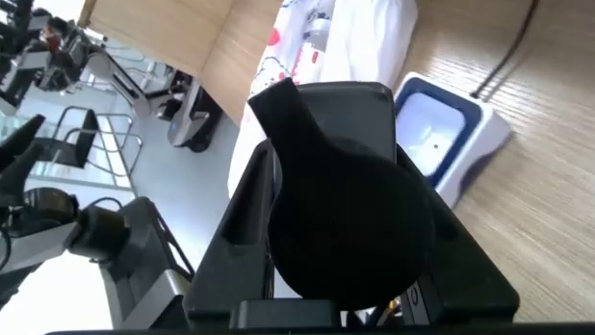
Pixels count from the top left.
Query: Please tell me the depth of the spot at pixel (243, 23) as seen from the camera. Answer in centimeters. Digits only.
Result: 70
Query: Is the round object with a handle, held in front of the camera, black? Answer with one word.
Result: Yes
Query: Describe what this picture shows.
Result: A black gripper holds a round black object with a handle above a wooden table with a white plastic bag and a white and blue device on it, while other robotic equipment stands to the left.
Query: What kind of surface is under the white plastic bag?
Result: A light wood-look tabletop
